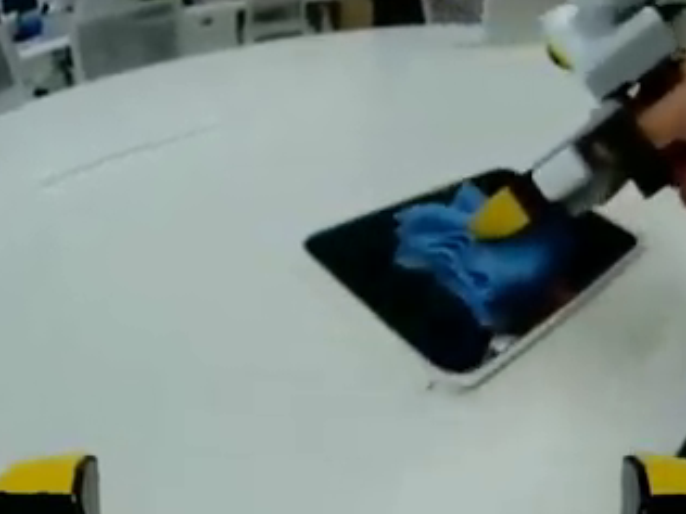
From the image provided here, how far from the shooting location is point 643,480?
0.258 ft

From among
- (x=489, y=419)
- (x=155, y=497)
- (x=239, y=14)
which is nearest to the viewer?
(x=155, y=497)

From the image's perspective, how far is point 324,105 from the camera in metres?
0.622

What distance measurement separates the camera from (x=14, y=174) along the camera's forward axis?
19.58 inches

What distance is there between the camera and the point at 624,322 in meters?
0.257

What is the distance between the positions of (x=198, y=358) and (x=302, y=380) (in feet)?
0.204

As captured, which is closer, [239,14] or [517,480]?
[517,480]

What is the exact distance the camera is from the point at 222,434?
20.7 centimetres

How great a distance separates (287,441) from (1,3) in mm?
5730

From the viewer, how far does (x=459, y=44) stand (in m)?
1.095

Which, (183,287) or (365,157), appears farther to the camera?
(365,157)

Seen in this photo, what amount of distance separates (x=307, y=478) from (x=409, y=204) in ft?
0.799

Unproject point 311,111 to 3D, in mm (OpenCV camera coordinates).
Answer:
(-43, -196, 603)

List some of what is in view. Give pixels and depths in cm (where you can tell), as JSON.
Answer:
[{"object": "tabletop", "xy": [129, 313], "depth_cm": 27.9}, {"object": "mirror", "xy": [437, 313]}, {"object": "cloth", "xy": [463, 239], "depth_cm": 30.0}]

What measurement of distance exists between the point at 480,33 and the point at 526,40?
22.9 centimetres

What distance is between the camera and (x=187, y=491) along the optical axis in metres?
0.180

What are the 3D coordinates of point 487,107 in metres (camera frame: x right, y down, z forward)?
(0.205, -0.214, 0.612)

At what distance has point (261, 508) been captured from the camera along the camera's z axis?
0.175 meters
